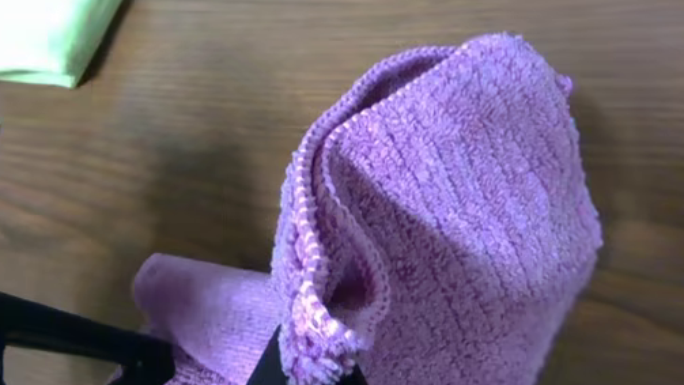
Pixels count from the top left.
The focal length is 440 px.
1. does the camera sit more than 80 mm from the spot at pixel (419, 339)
yep
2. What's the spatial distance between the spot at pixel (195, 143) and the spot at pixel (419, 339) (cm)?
Straight line: 19.8 cm.
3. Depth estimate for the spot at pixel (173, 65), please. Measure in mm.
It's 305 mm away.
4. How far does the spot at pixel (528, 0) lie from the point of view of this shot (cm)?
Somewhere near 26.2 cm.
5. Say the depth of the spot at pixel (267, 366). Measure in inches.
It's roughly 2.8 in from the lens.
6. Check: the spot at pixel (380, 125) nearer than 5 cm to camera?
nope
